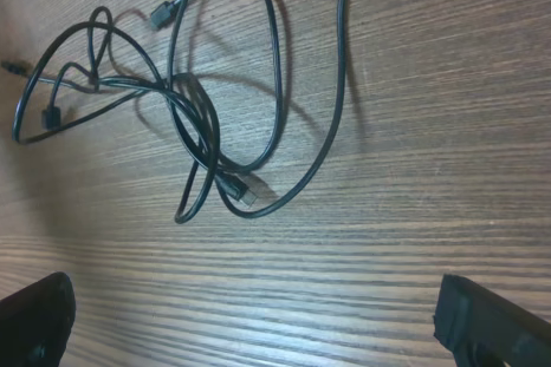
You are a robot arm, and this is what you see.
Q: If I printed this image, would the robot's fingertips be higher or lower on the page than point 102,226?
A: Lower.
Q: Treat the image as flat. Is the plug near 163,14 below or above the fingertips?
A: Above.
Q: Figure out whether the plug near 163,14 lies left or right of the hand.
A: Left.
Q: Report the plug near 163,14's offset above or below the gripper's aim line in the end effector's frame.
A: Up: 5.1 cm.
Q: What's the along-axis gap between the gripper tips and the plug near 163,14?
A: 17.9 cm.
